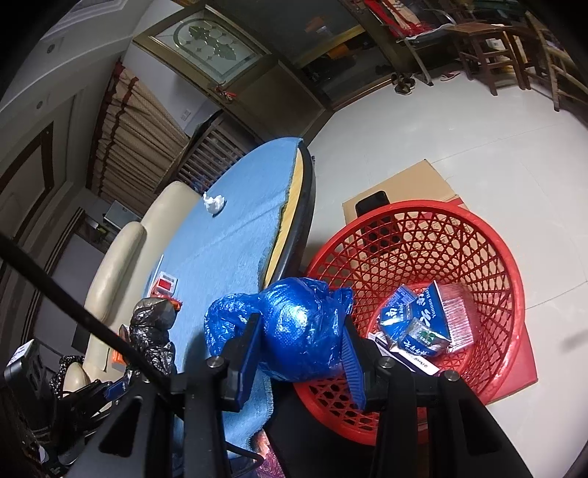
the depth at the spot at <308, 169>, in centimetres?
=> 32.2 centimetres or so.
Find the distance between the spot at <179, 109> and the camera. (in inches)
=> It's about 83.9 inches away.
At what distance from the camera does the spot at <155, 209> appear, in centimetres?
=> Somewhere near 94.9 centimetres.
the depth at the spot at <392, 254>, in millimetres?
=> Somewhere near 278 millimetres.
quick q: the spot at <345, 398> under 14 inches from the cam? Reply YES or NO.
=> YES.
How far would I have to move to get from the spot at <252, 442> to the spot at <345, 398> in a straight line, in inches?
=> Somewhere around 4.2 inches.
